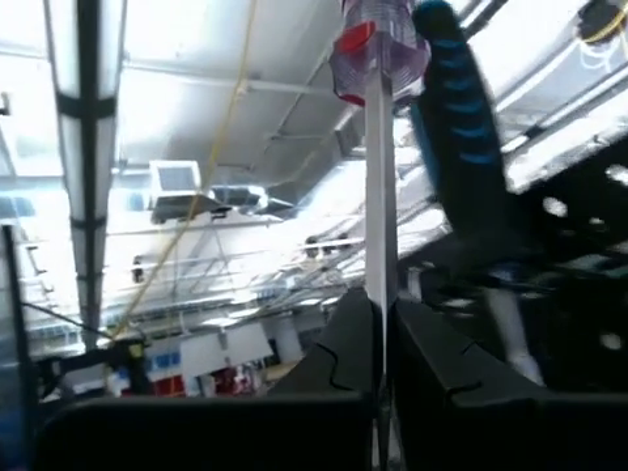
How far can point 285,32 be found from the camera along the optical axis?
2.607m

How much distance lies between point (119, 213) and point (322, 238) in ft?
6.492

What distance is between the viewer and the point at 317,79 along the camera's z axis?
3008 mm

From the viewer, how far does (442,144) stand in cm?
17.1

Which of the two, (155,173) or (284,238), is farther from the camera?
(284,238)

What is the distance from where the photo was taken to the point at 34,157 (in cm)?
307.2

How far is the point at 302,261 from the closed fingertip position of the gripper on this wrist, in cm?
440.7

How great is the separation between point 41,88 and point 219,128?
43.54 inches

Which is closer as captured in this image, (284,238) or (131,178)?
(131,178)

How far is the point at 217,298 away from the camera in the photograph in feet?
13.758

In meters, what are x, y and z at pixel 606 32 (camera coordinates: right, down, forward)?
(2.058, -1.435, 2.844)

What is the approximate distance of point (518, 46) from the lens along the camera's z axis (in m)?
2.915

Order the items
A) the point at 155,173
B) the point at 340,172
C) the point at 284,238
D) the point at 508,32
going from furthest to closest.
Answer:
the point at 284,238 > the point at 340,172 > the point at 155,173 > the point at 508,32

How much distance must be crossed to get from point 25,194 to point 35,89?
0.972 meters

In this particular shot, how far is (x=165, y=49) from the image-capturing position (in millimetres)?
2531

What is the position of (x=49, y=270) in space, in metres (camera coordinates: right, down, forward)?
(-2.239, 0.295, 3.728)

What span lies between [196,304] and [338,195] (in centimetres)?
171.5

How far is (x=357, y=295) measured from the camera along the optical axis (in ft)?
0.326

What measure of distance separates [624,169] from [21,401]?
80.1cm

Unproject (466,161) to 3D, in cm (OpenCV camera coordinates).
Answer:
(6.1, -2.9, 16.6)

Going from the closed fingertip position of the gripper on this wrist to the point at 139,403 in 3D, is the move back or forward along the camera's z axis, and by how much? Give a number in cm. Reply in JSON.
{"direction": "back", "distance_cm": 7.2}

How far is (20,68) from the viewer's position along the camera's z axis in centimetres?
246.1

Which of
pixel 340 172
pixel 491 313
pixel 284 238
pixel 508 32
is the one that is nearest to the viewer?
pixel 491 313

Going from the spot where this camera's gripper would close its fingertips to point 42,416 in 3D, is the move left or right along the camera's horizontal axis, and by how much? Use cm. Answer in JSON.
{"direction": "left", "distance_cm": 43.3}

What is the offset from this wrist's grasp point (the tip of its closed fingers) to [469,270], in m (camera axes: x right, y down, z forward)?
(0.042, -0.006, 0.053)

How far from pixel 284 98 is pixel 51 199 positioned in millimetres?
1910

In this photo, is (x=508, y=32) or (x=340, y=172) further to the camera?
(x=340, y=172)
